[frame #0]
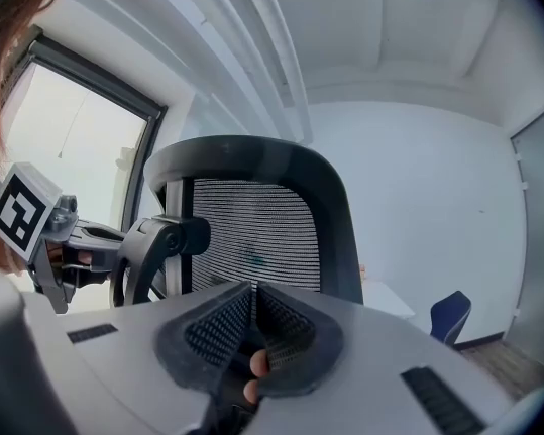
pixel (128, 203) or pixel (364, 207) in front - pixel (128, 203)
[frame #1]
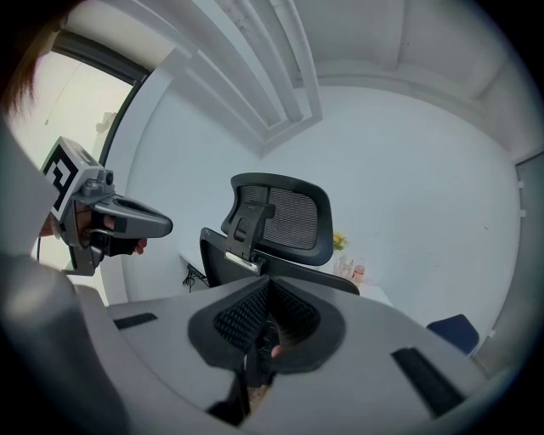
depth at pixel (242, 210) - 26.8 centimetres
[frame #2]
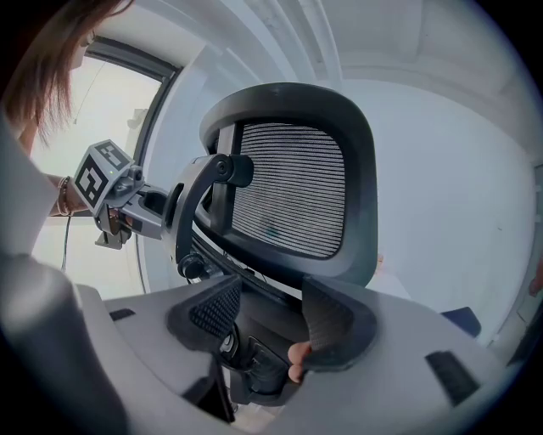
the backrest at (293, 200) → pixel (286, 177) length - 2.1 centimetres
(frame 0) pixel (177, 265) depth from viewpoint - 12.3 centimetres
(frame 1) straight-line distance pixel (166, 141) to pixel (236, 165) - 51.1 centimetres
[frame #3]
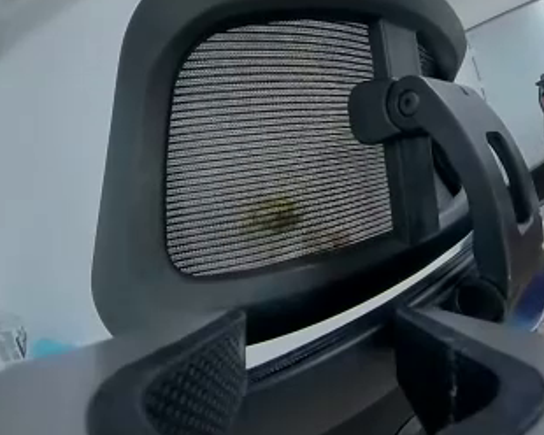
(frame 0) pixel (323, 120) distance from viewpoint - 137.5 centimetres
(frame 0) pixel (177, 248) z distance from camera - 11.6 centimetres
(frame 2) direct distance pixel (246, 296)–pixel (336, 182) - 12.3 centimetres
